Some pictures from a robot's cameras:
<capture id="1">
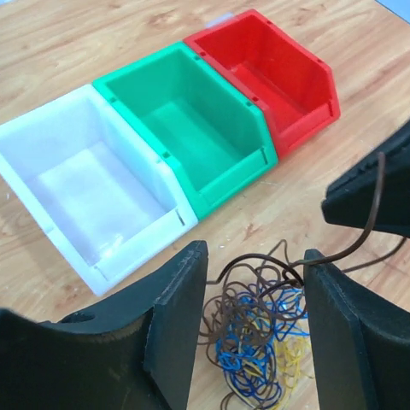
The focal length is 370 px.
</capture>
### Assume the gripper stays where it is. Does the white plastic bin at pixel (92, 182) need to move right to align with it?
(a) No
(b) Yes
(b)

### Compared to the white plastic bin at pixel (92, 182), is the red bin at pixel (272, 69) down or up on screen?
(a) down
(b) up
(b)

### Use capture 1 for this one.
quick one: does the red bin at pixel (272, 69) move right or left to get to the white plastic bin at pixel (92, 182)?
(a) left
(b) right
(a)

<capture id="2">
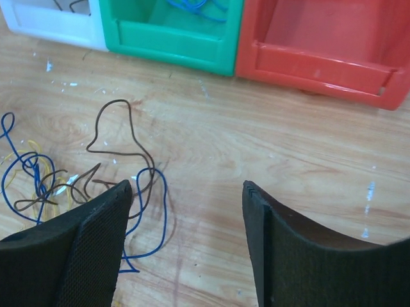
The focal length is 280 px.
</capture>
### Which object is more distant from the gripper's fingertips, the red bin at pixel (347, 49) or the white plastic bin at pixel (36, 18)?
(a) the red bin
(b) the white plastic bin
(b)

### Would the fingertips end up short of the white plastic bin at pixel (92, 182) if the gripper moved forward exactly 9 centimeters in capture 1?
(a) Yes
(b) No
(a)

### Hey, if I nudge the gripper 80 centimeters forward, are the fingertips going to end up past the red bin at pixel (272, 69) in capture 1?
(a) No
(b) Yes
(b)

